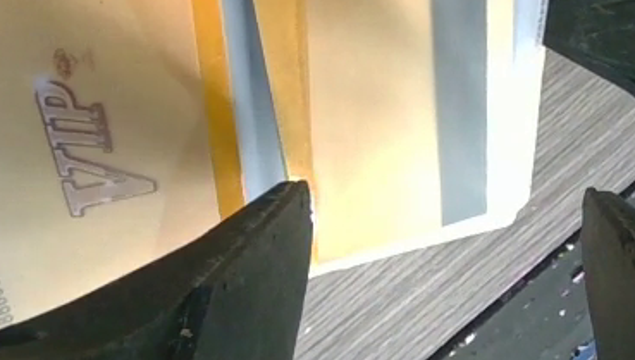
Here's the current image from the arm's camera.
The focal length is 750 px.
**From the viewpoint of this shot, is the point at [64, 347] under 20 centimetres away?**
yes

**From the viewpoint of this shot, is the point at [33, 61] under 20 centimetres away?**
yes

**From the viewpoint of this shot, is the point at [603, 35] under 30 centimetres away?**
yes

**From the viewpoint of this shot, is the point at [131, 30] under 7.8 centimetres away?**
no

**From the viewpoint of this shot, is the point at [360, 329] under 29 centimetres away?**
yes

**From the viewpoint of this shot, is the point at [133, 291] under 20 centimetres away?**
yes

